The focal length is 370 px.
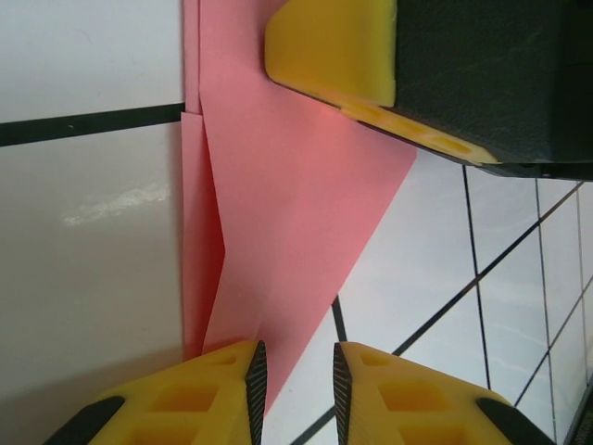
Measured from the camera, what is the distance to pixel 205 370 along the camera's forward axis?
74 mm

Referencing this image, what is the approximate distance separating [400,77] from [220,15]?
4.9cm

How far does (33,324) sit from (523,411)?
0.284 meters

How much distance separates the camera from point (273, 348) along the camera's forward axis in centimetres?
10.4

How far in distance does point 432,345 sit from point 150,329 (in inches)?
4.95

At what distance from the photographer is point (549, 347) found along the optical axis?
273mm

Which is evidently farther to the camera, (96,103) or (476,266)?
(476,266)

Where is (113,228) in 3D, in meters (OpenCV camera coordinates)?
(-0.038, 0.001, 0.077)

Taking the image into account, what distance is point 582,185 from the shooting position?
0.320 m

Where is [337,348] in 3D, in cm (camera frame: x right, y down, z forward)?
(1.0, 2.9, 8.7)

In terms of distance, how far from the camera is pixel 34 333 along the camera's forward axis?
0.068 m

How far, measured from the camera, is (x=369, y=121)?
11.0 centimetres

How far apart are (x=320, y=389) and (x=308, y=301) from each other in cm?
3.0

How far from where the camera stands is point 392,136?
13.3cm

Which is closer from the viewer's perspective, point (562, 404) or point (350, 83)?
point (350, 83)

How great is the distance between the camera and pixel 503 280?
0.211 m

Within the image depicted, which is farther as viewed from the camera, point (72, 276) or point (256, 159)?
point (256, 159)

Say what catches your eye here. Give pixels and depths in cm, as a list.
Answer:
- pink paper sheet (296, 213): 10.9 cm
